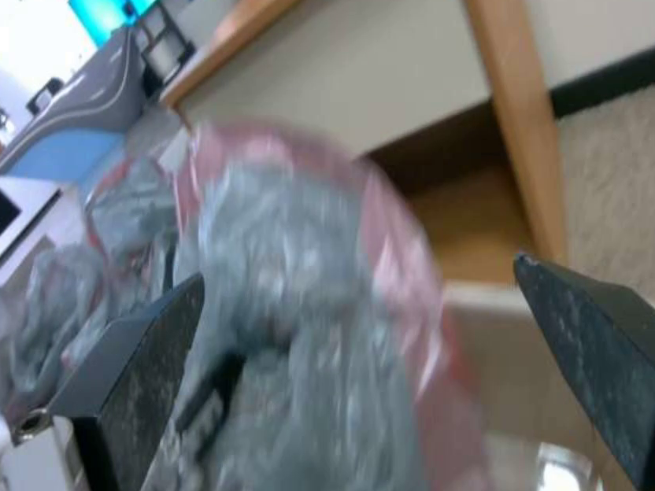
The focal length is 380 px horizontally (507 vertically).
In terms of distance to the camera, between the spot at (x=138, y=11) and the spot at (x=485, y=195) the larger belongs to the spot at (x=138, y=11).
The range from the camera to the spot at (x=154, y=40) is 5387 mm.
The spot at (x=635, y=47) lies at roughly 642 mm from the camera.
The spot at (x=566, y=193) lies at roughly 644 mm from the camera.
Of the spot at (x=412, y=108) and the spot at (x=18, y=342), the one with the larger depth is the spot at (x=18, y=342).
